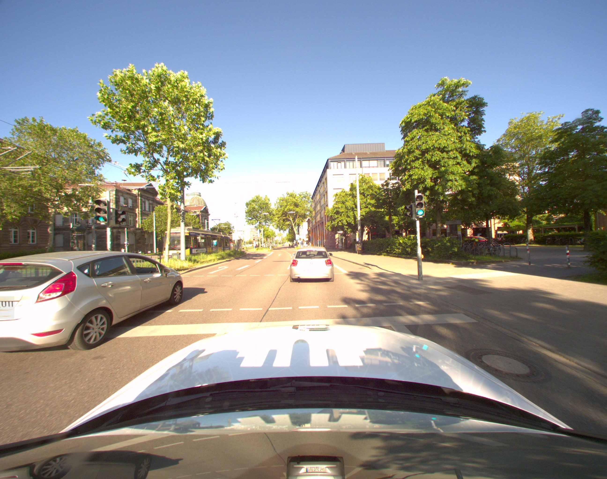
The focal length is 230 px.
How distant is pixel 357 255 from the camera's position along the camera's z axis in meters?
26.0

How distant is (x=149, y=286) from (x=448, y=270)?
38.5ft

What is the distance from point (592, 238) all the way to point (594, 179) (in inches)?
519

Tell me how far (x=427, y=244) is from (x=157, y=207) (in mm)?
64224

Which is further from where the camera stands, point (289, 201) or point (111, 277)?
point (289, 201)

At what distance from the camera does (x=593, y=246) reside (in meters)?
6.83

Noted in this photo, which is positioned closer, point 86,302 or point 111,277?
point 86,302

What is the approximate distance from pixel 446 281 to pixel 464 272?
230 centimetres

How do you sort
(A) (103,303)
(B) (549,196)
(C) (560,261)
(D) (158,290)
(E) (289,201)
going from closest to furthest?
(A) (103,303), (D) (158,290), (C) (560,261), (B) (549,196), (E) (289,201)

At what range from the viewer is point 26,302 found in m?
2.76

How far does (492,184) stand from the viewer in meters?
14.7

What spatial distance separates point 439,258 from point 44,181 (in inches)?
1524

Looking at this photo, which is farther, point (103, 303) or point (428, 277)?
point (428, 277)

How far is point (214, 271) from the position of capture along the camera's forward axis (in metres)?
13.6

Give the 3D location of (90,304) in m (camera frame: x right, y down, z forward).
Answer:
(-3.22, 0.98, 3.37)

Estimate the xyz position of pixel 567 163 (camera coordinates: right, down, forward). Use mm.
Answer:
(19482, -5576, 17062)

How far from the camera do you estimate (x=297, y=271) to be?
838cm

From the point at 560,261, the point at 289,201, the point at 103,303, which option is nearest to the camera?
the point at 103,303

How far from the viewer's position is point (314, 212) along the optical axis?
2920 inches

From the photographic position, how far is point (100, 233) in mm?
51343

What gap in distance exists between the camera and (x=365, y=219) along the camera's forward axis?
29.7m

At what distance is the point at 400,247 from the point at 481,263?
23.1 ft

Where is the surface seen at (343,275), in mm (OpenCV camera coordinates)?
(1777, 1790, 11155)
